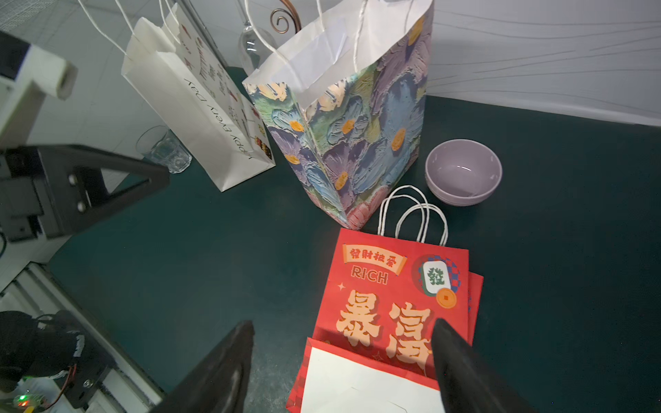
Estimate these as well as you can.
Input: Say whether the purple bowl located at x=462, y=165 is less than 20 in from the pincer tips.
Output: yes
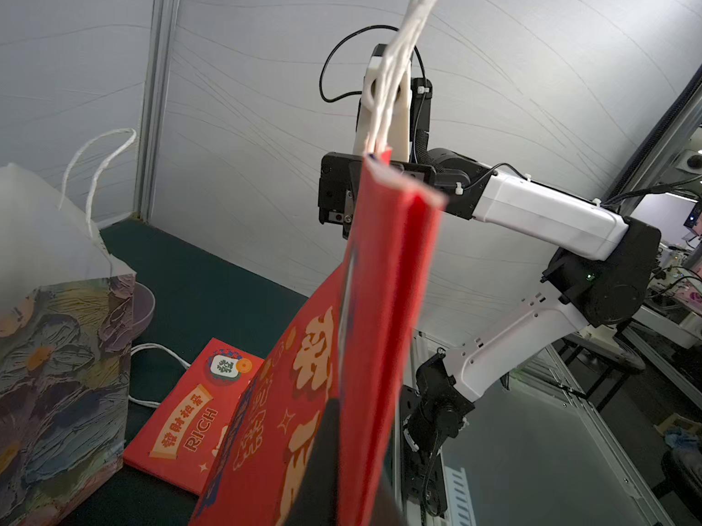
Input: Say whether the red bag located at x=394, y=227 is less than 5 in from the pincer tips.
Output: yes
